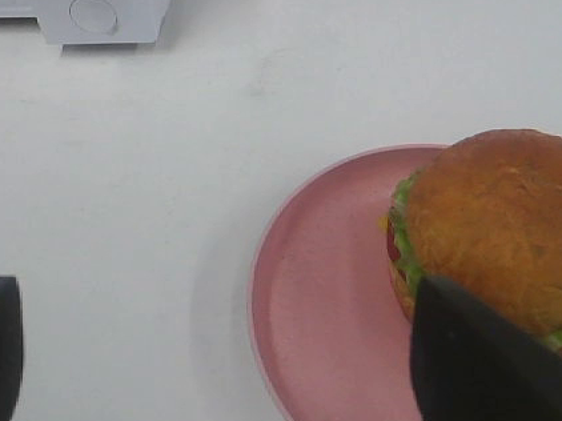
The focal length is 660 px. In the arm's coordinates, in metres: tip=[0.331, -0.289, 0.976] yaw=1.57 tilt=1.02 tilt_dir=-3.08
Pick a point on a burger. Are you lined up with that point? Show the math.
Burger: at (516, 215)
Going straight down, the gripper lands: below the image
Error right in the image ≈ 0.119 m
Error up in the image ≈ 0.104 m
Image right, in the arm's axes = (cos(yaw), sin(yaw)) = (cos(1.57), sin(1.57)) = (0.001, 1.000)
Image up, in the arm's axes = (-sin(yaw), cos(yaw)) = (-1.000, 0.001)
Move = error right × image right + error up × image up = 0.119 × (0.001, 1.000) + 0.104 × (-1.000, 0.001) = (-0.104, 0.119) m
New position = tip + move = (0.331, -0.289) + (-0.104, 0.119) = (0.227, -0.170) m
Distance to move = √((-0.104)² + 0.119²) = 0.158 m
Lined up (within 0.02 m)? 0.158 ≥ 0.02, so no
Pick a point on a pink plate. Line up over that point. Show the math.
Pink plate: at (329, 327)
Going straight down, the gripper lands: below the image
Error right in the image ≈ 0.042 m
Error up in the image ≈ 0.094 m
Image right, in the arm's axes = (cos(yaw), sin(yaw)) = (cos(1.57), sin(1.57)) = (0.001, 1.000)
Image up, in the arm's axes = (-sin(yaw), cos(yaw)) = (-1.000, 0.001)
Move = error right × image right + error up × image up = 0.042 × (0.001, 1.000) + 0.094 × (-1.000, 0.001) = (-0.094, 0.042) m
New position = tip + move = (0.331, -0.289) + (-0.094, 0.042) = (0.237, -0.247) m
Distance to move = √((-0.094)² + 0.042²) = 0.103 m
Lined up to begin with (within 0.02 m)? 0.103 ≥ 0.02, so no
